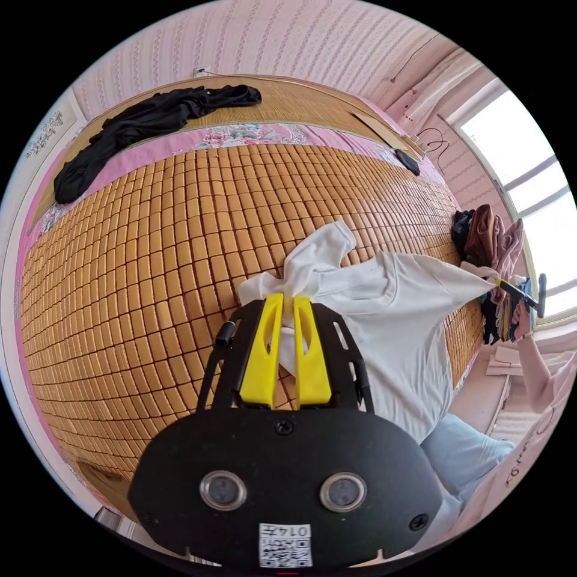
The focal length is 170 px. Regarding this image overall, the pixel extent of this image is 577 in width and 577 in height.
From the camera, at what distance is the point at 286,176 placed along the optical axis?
280mm

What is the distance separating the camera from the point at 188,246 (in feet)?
0.670

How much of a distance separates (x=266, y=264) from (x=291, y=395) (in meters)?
0.192

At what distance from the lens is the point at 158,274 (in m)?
0.188

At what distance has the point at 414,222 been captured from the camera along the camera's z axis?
0.379 meters

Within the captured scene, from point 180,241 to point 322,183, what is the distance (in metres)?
0.290

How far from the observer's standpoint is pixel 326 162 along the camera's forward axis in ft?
1.048

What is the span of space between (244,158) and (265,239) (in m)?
0.195

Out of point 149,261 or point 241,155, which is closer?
point 149,261

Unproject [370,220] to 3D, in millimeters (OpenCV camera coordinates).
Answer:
(166, -158, 316)

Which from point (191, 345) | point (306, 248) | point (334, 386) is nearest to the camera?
point (334, 386)

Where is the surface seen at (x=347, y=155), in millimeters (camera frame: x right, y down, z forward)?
(153, -384, 357)

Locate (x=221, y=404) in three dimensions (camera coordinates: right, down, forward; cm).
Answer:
(-2.8, 4.3, 5.5)

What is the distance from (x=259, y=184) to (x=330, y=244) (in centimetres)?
16.7

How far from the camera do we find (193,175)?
0.727 feet

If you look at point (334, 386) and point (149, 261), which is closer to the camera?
point (334, 386)

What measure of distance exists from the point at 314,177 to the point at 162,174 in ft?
0.990

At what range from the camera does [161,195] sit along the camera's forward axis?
206 mm

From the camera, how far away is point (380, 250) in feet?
1.005

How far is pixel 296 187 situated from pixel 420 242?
1.165 ft

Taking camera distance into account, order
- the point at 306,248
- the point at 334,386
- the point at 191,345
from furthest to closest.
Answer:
the point at 306,248
the point at 191,345
the point at 334,386

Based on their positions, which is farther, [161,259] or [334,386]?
[161,259]

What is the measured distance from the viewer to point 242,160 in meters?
0.262
